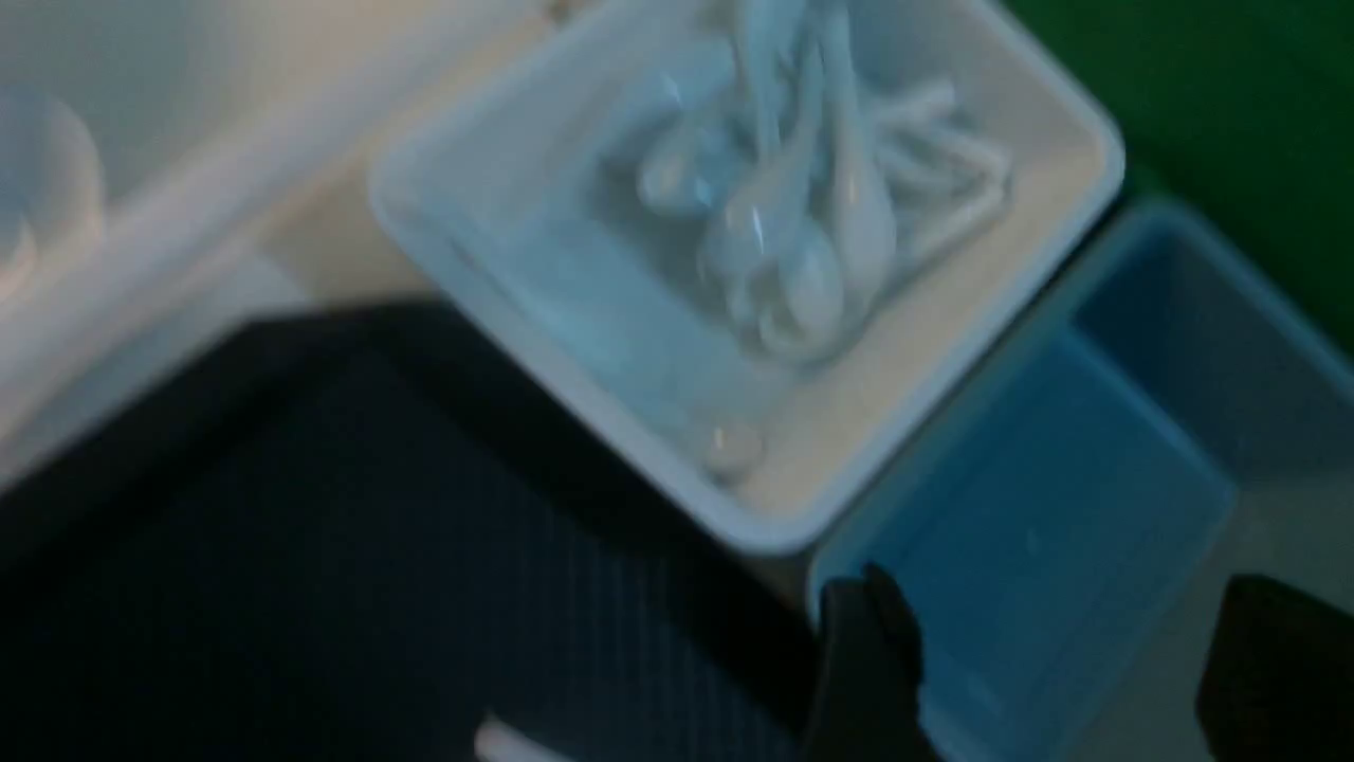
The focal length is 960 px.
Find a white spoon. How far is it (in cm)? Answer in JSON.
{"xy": [862, 204], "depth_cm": 43.2}
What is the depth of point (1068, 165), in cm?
42.2
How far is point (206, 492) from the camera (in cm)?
35.8
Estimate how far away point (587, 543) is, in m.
0.401
